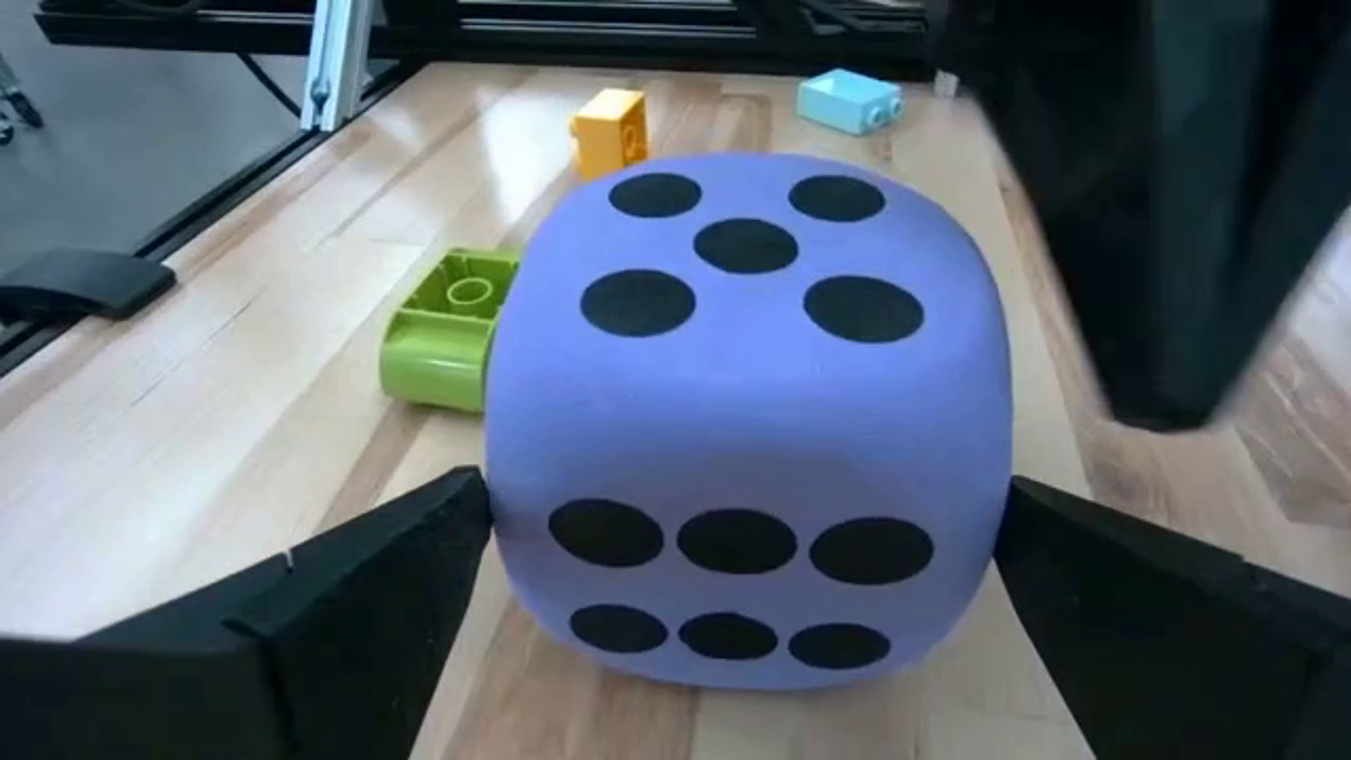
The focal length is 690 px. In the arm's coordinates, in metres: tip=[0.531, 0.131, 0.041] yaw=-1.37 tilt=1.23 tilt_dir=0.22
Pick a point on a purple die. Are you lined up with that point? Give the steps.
Purple die: pixel (744, 412)
Spot straight below the gripper: (743, 499)
Error right in the image: about -0.001 m
Error up in the image: about -0.006 m (measured in the arm's xy plane; from this camera angle, the point appears above the landing spot)
Image right, in the arm's axes = (cos(yaw), sin(yaw)) = (cos(-1.37), sin(-1.37)) = (0.199, -0.980)
Image up, in the arm's axes = (-sin(yaw), cos(yaw)) = (0.980, 0.199)
Move = error right * image right + error up * image up = -0.001 * (0.199, -0.980) + (-0.006) * (0.980, 0.199) = (-0.006, 0.000) m
New position = tip + move = (0.531, 0.131) + (-0.006, 0.000) = (0.525, 0.131) m
Distance to move = sqrt((-0.006)^2 + 0.000^2) = 0.006 m
Lined up (within 0.02 m)? 0.006 < 0.02, so yes
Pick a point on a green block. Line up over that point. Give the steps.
Green block: pixel (450, 328)
Spot straight below the gripper: (743, 499)
Error right in the image: about -0.075 m
Error up in the image: about 0.086 m
Image right, in the arm's axes = (cos(yaw), sin(yaw)) = (cos(-1.37), sin(-1.37)) = (0.199, -0.980)
Image up, in the arm's axes = (-sin(yaw), cos(yaw)) = (0.980, 0.199)
Move = error right * image right + error up * image up = -0.075 * (0.199, -0.980) + 0.086 * (0.980, 0.199) = (0.069, 0.091) m
New position = tip + move = (0.531, 0.131) + (0.069, 0.091) = (0.600, 0.222) m
Distance to move = sqrt(0.069^2 + 0.091^2) = 0.114 m
Lined up to begin with (within 0.02 m)? 0.114 >= 0.02, so no
